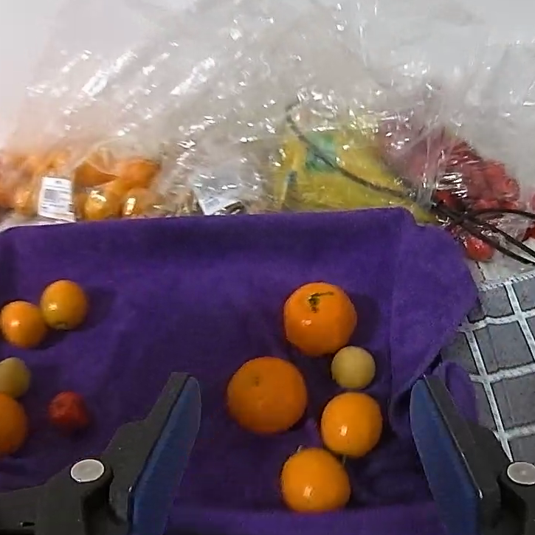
Is a leftward sweep from the image centre the one that risks meeting the small red fruit at (68, 409)? Yes
To start with the rightmost of the two items in the image, which should the arm pick up, the small red fruit at (68, 409) or the pale yellow fruit at (354, 365)? The pale yellow fruit
Which side of the frame, left or right, would you cut away to lose the yellow-green fruit at (9, 376) while keeping the stemmed orange at (319, 317)? Left
